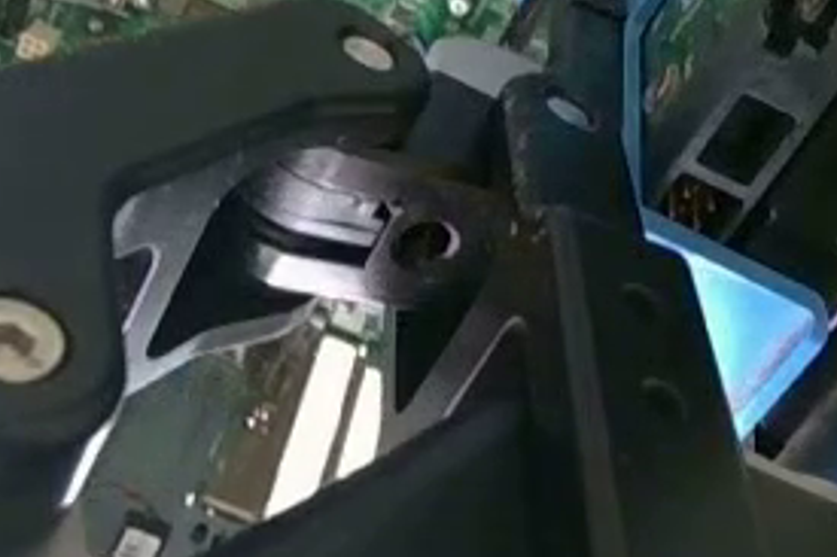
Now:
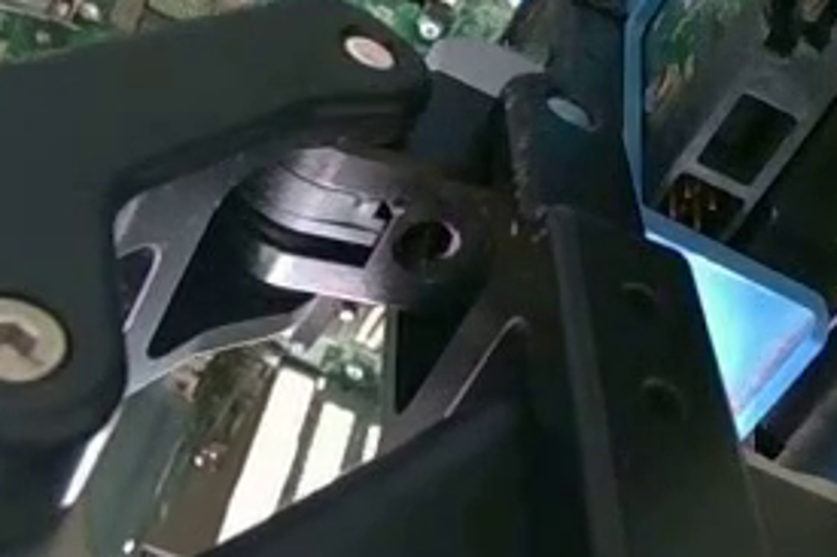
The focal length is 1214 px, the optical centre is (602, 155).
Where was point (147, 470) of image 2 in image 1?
[203, 430]
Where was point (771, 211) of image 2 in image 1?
moved
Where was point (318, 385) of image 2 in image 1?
[359, 352]
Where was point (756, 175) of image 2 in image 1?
moved
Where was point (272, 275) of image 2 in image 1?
on the gripper
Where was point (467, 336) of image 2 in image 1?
on the gripper
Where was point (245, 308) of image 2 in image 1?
on the gripper
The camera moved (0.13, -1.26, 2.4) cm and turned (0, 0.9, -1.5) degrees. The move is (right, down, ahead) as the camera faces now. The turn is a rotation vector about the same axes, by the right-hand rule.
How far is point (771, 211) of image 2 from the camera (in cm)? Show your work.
In image 1: it moved, so can't triangulate
Depth: about 12.6 cm
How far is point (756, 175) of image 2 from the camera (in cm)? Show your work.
In image 1: it moved, so can't triangulate
Depth: about 12.4 cm
